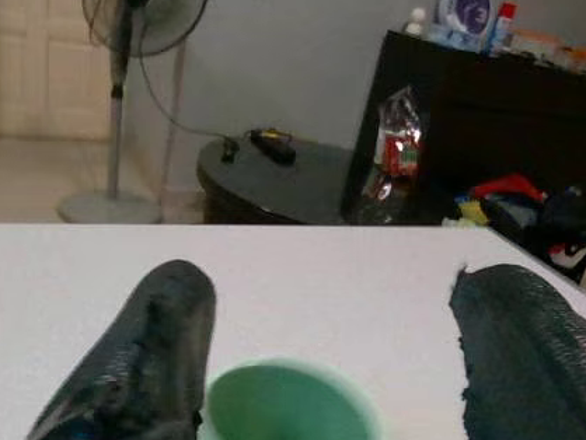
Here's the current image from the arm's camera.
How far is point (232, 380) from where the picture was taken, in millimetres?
259 millimetres or so.

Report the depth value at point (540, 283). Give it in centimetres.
Looks like 8.3 centimetres.

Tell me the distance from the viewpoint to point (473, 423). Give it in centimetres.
Somewhere near 8.8 centimetres.

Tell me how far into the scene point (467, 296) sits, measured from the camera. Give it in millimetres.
Estimated at 91 millimetres.

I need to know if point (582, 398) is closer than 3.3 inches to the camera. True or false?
true

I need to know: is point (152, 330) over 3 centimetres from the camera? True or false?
true

